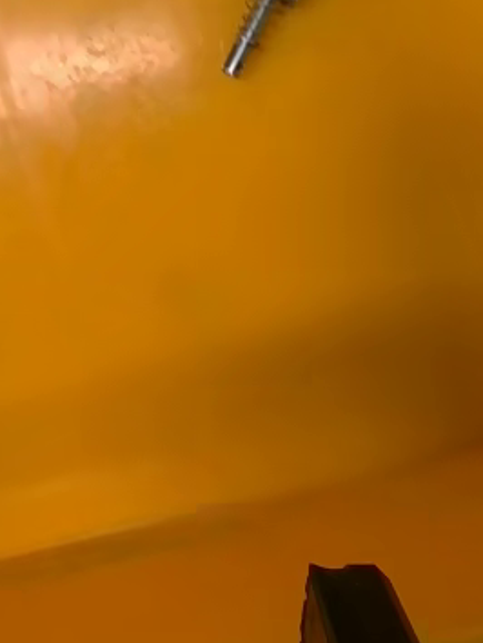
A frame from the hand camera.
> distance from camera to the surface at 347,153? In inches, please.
Maybe 8 inches.
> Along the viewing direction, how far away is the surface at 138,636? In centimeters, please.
It's about 20 centimeters away.
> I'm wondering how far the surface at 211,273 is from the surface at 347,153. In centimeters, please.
That's roughly 5 centimeters.
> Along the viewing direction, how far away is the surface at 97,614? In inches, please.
It's 8 inches away.
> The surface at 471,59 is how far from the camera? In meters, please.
Roughly 0.20 meters.
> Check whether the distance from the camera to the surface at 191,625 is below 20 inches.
Yes
